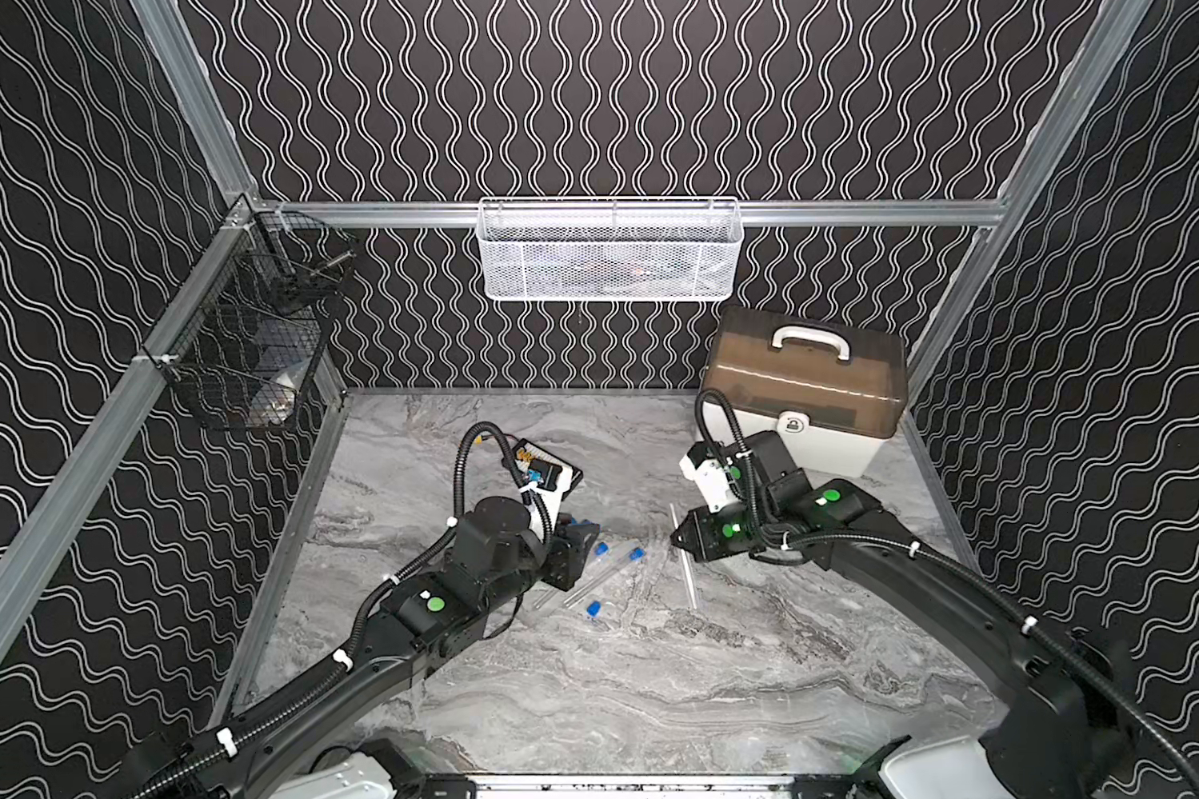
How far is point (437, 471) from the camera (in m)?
1.107
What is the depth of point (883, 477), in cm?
110.3
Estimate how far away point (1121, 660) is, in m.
0.431
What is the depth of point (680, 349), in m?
1.199
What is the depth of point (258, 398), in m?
0.840
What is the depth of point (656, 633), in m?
0.912
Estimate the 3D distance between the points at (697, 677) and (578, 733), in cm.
18.9
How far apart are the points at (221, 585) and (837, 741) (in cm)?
91.6
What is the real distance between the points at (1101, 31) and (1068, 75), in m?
0.055
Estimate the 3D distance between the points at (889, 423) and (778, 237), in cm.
36.4
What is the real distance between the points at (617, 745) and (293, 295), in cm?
82.7
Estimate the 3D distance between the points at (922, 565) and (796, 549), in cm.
11.1
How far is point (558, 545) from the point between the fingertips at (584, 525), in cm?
10.8
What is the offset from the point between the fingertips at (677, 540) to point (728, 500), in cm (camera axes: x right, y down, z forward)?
4.9, -6.2, -8.7
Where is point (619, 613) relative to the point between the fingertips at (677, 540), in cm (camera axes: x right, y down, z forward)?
-7.5, 13.1, 11.1
